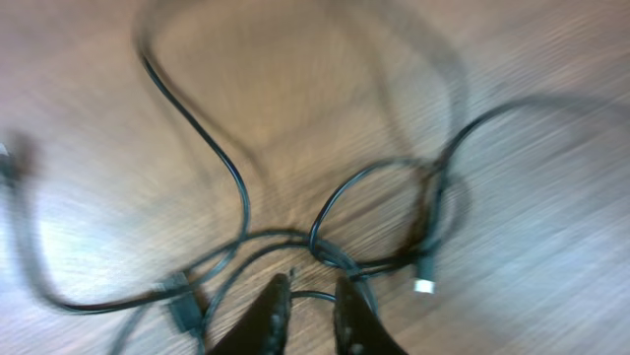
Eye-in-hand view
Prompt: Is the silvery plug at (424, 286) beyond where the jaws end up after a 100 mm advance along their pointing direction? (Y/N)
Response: N

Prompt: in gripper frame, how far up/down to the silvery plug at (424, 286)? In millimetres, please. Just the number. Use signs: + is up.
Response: -60

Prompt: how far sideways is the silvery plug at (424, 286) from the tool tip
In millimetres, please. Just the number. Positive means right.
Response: 62

